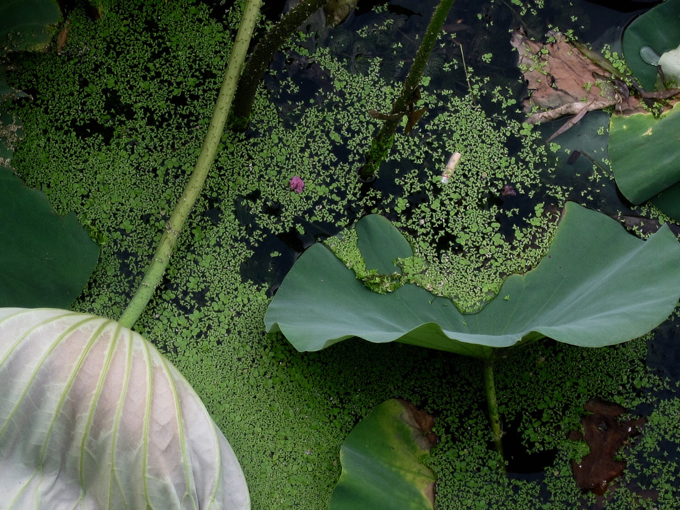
Question: How wide does the hand have to open to take the lotus stem near (493, 403)?
Answer: about 0.4in

Question: Depth estimate for the lotus stem near (493, 403), please.
Answer: about 32.8in

